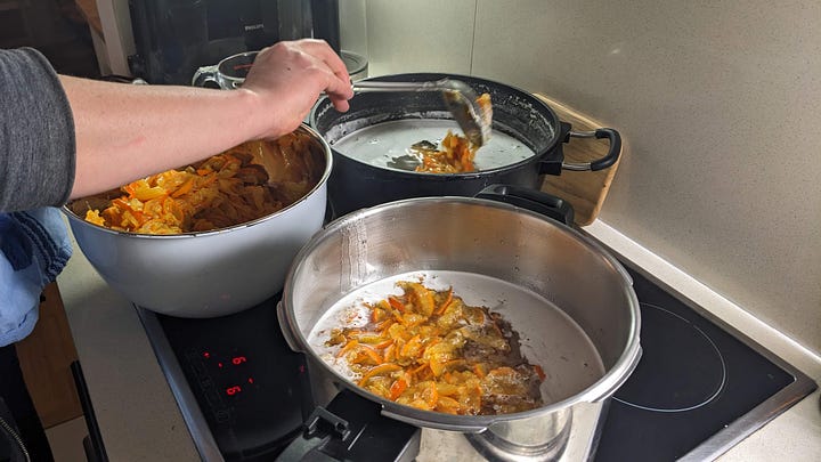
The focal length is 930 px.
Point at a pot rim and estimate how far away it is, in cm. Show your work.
Pixel: (448, 419)
Endpoints: (284, 302), (640, 357)
Size in the image = √((640 - 284)² + (357 - 302)²) = 360 px
Physical size ≈ 25.6 cm
Depth = focal length · physical size / size in the image = 930 · 25.6 / 360 = 66.1 cm
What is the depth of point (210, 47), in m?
1.267
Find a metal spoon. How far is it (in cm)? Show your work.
Pixel: (453, 102)
Endpoints: (355, 82), (490, 120)
Size in the image = √((490 - 355)² + (120 - 82)²) = 140 px
Physical size ≈ 15.8 cm
Depth = focal length · physical size / size in the image = 930 · 15.8 / 140 = 105.0 cm
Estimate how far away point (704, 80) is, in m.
0.891
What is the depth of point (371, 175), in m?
0.904
